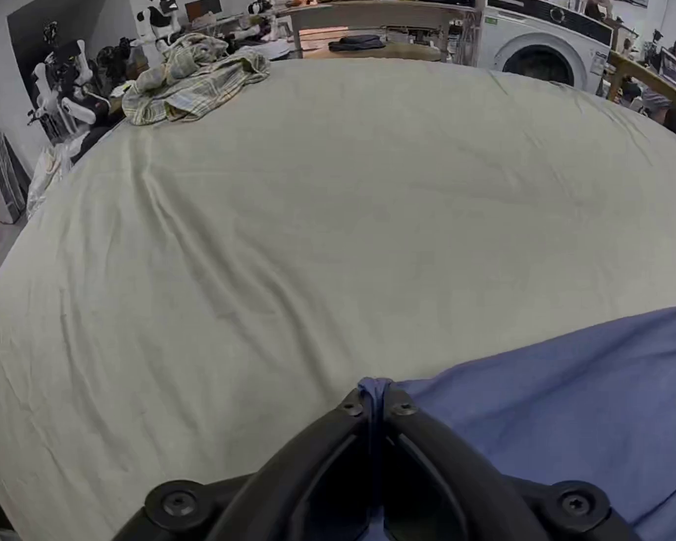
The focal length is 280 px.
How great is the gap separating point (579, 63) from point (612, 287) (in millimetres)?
1233

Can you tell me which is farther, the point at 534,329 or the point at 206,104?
the point at 206,104

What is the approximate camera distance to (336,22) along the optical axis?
3.142 feet

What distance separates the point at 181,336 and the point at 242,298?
55 millimetres

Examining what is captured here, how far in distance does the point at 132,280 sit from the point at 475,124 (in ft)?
1.466

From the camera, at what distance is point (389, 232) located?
0.215 m

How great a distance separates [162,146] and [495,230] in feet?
1.601

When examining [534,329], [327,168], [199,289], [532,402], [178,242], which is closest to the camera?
[532,402]

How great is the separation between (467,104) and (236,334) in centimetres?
45.8

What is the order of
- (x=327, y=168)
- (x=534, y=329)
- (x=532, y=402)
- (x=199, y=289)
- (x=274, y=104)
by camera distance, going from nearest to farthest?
(x=532, y=402) < (x=534, y=329) < (x=199, y=289) < (x=327, y=168) < (x=274, y=104)

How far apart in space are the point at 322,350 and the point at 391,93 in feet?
1.421

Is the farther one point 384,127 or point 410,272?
point 384,127

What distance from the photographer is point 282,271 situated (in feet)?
0.670

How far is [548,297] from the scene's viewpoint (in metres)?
0.165

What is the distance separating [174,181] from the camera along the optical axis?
0.987 ft

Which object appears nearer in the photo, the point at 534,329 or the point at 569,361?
the point at 569,361

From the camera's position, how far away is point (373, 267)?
19.8cm

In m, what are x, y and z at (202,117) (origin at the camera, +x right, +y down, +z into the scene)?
(-0.253, -0.273, 0.426)

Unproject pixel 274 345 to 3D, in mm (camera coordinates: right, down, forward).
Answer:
(-41, 48, 172)

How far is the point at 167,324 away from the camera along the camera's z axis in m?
0.189

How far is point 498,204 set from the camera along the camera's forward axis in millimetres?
224

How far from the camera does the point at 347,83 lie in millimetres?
459

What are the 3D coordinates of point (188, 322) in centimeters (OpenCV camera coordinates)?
(-11.1, 3.8, 18.8)
